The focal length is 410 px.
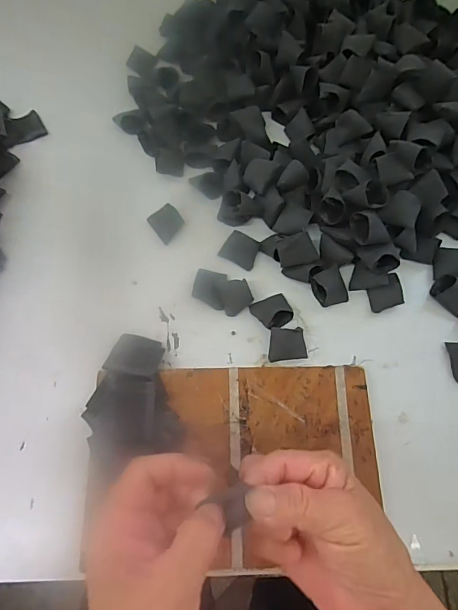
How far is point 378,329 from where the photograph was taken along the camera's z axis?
0.453 m

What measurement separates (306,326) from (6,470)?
334 mm

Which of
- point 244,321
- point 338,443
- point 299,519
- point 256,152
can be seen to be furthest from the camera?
point 256,152

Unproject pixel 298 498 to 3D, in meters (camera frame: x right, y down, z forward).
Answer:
(0.037, 0.102, 0.218)

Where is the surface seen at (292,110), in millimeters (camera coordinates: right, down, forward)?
(83, -254, 541)

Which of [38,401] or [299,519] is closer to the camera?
[299,519]

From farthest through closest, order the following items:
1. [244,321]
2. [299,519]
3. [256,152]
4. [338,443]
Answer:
[256,152]
[244,321]
[338,443]
[299,519]

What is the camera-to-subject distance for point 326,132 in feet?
1.708

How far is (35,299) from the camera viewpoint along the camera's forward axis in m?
0.466

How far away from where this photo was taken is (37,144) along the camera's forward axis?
547 mm

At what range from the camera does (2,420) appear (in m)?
0.418

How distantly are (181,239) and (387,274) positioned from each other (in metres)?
0.239

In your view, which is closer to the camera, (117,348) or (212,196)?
(117,348)

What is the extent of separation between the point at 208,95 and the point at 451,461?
510mm

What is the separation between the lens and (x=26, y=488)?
39.4cm

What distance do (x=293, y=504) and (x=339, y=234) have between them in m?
0.314

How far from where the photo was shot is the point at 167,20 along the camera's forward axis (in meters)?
0.609

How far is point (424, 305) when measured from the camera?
1.514 feet

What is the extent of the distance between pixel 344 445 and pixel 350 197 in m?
0.255

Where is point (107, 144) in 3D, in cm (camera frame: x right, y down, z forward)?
(-16.0, -21.2, 54.5)

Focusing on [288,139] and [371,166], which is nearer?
[371,166]

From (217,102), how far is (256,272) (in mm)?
241

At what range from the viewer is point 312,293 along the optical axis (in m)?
0.470
